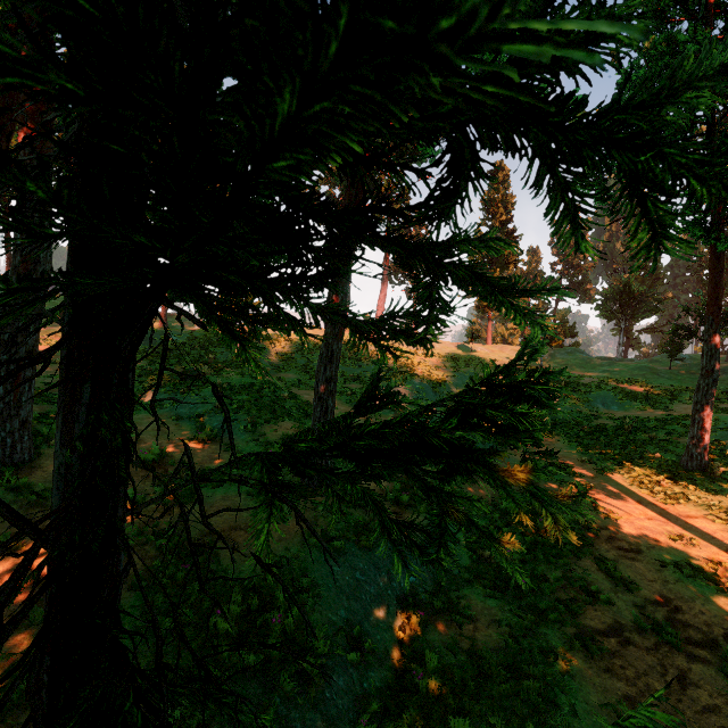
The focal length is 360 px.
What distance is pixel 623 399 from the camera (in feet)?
81.5

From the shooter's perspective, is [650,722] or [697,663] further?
[697,663]

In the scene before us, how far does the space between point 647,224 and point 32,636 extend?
783 cm

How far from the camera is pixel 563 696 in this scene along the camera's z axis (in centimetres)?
543

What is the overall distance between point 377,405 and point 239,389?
14.6m

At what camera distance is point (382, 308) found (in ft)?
123

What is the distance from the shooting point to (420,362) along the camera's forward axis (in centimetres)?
3016

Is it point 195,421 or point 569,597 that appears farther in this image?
point 195,421

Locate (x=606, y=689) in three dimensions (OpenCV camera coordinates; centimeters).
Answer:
(375, 503, 562)

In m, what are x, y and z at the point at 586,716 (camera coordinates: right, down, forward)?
(3.16, 5.01, 5.18)

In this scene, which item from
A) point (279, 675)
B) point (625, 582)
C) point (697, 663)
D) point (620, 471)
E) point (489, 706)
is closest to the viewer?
point (279, 675)

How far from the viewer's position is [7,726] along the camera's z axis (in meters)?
4.00

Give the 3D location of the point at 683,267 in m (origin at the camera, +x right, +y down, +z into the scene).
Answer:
(60.54, -18.24, 69.06)

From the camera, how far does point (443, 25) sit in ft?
1.98

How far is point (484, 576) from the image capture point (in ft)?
26.2

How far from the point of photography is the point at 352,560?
6.98 m

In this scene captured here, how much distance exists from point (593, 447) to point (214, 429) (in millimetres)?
17047

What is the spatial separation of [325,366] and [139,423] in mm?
8719

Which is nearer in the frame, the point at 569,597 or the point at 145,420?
the point at 569,597

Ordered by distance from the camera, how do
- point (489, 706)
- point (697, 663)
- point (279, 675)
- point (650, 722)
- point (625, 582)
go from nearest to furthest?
1. point (650, 722)
2. point (279, 675)
3. point (489, 706)
4. point (697, 663)
5. point (625, 582)

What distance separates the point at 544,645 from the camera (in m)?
6.33

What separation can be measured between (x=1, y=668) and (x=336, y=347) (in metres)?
7.41

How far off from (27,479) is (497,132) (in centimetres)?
1110
